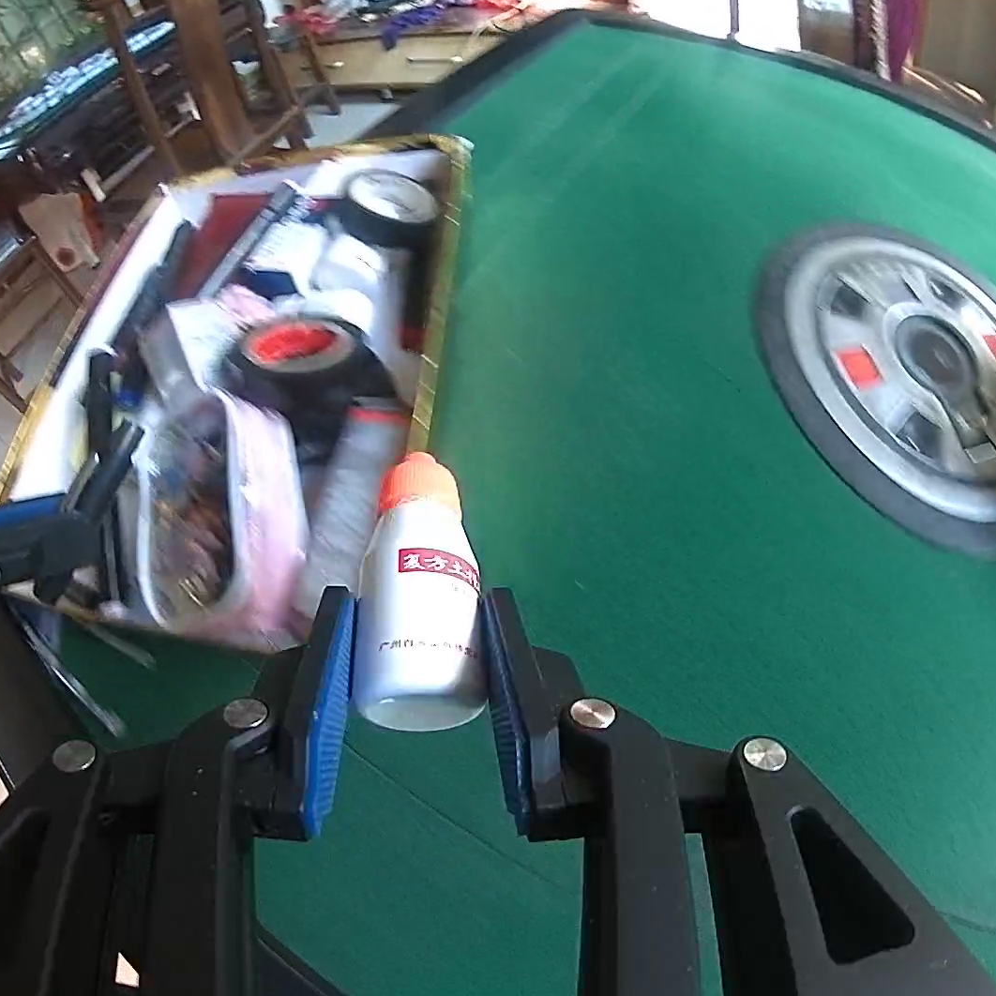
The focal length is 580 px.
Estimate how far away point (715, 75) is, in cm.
41.1
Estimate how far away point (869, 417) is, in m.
0.21
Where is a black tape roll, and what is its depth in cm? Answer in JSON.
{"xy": [390, 209], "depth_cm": 28.8}
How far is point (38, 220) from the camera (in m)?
1.81
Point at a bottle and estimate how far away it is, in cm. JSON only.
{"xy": [416, 654], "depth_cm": 10.1}
